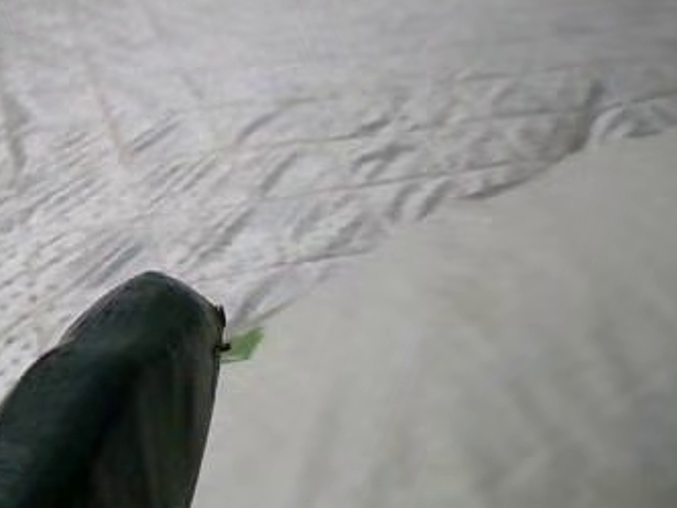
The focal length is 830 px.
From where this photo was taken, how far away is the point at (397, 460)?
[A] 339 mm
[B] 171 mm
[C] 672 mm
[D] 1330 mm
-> [A] 339 mm
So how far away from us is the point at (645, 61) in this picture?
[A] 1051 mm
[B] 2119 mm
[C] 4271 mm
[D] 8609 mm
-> [A] 1051 mm
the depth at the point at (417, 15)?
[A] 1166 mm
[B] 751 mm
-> [A] 1166 mm
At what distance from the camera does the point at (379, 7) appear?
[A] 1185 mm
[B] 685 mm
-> [A] 1185 mm
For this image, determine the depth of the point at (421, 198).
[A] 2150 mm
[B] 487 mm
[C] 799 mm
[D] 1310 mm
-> [C] 799 mm
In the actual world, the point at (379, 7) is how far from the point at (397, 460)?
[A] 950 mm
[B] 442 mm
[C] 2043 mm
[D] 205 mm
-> [A] 950 mm
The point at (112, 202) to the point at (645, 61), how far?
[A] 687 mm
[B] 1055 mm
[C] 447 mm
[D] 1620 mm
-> [A] 687 mm
